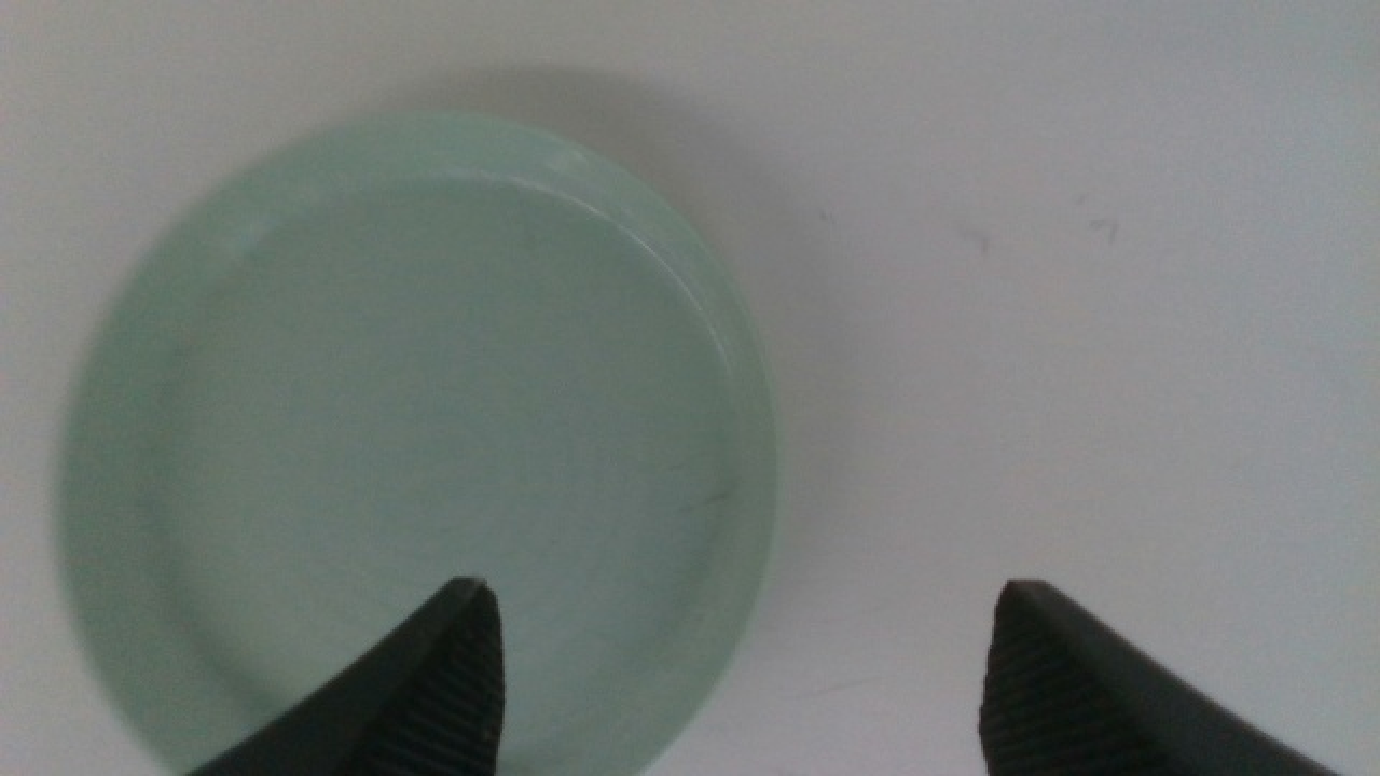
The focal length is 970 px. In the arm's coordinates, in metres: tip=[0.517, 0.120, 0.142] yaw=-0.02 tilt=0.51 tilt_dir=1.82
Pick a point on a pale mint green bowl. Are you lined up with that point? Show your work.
Pale mint green bowl: at (410, 432)
Going straight down, the gripper lands at: (794, 583)
Gap right in the image ~ -0.099 m
Gap up in the image ~ 0.038 m
Image right, in the arm's axes = (cos(yaw), sin(yaw)) = (cos(-0.02), sin(-0.02)) = (1.000, -0.020)
Image up, in the arm's axes = (-sin(yaw), cos(yaw)) = (0.020, 1.000)
Move = gap right * image right + gap up * image up = -0.099 * (1.000, -0.020) + 0.038 * (0.020, 1.000) = (-0.098, 0.040) m
New position = tip + move = (0.517, 0.120) + (-0.098, 0.040) = (0.419, 0.160) m
Distance to move = sqrt((-0.098)**2 + 0.040**2) = 0.106 m
Lined up (within 0.02 m)? 0.106 >= 0.02, so no
